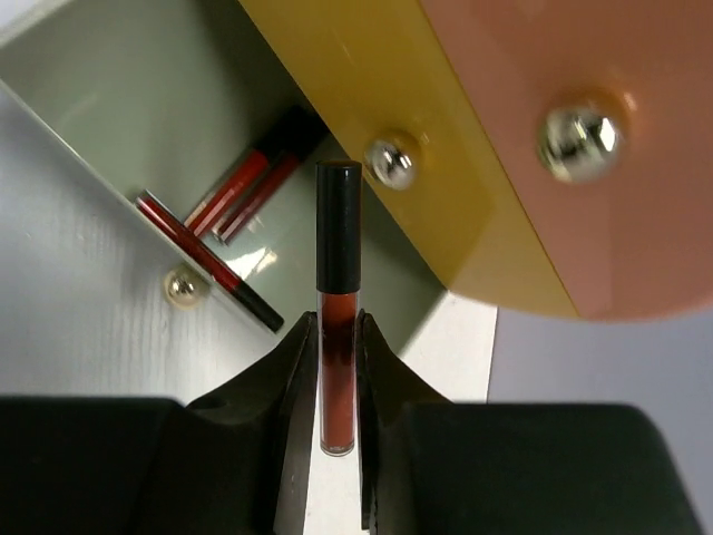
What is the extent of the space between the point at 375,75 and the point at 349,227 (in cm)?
6.3

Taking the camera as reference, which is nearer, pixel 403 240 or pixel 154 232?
pixel 154 232

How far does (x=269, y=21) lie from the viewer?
167mm

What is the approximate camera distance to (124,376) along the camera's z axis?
25.1 centimetres

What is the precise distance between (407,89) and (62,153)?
182 millimetres

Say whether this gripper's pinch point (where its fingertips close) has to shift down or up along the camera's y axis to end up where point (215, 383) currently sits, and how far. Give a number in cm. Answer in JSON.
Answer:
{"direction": "down", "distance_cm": 5.5}

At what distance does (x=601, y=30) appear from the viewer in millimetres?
99

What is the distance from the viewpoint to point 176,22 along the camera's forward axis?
24.1 cm

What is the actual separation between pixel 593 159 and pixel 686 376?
0.948 feet

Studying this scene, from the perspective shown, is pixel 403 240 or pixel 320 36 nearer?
pixel 320 36

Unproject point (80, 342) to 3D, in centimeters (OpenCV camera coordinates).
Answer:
(-15.1, 3.7, 23.6)

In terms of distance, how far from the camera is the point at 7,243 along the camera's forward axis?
0.212 m

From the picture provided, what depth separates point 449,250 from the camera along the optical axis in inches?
8.51

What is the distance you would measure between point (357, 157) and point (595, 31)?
11.6cm

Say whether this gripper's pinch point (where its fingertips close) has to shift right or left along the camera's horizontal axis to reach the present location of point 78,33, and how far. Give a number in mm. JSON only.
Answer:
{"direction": "left", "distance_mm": 92}

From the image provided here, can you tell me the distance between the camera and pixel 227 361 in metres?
0.287

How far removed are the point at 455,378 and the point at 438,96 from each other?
0.328 m

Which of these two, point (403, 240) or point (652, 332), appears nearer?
point (403, 240)

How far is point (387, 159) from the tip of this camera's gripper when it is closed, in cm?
6.5

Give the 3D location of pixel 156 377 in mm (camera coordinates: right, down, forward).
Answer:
(-121, 62, 262)

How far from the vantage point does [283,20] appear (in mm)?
161

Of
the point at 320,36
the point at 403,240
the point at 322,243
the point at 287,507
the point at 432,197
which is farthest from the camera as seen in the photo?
the point at 403,240

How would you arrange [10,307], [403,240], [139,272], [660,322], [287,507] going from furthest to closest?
[660,322]
[403,240]
[139,272]
[10,307]
[287,507]

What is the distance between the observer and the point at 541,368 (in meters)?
0.405

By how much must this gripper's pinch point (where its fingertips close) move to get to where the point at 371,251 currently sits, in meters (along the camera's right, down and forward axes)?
(0.016, -0.031, 0.133)

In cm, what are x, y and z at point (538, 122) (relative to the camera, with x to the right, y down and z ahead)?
(5.3, -4.4, 12.6)

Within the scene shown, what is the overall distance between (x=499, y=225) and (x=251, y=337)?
18.6 cm
